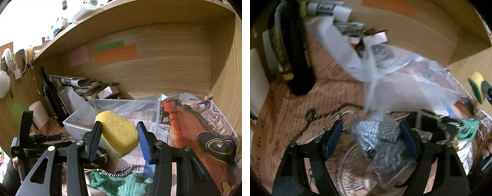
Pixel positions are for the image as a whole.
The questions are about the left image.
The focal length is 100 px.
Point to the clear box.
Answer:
(158,106)

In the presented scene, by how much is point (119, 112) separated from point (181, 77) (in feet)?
0.936

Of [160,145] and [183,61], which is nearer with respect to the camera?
[160,145]

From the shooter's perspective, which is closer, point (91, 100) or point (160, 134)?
point (160, 134)

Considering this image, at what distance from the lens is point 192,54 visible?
26.9cm

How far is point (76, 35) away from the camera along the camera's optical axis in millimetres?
236

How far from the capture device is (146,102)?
0.300 metres

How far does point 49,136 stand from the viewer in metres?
0.217

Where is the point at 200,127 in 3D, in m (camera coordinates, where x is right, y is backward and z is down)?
(0.246, -0.217, 0.089)

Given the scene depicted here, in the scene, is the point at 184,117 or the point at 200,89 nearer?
the point at 184,117

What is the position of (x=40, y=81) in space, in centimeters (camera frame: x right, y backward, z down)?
(-41.8, -37.5, -9.2)

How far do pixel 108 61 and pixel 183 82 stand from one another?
335 mm

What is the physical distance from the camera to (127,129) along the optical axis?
11.4 cm

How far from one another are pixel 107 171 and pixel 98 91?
11.82 inches

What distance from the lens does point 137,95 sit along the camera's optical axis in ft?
1.448

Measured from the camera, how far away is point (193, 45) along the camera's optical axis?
24.9 cm

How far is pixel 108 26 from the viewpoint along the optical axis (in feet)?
0.781

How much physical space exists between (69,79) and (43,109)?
0.644 feet
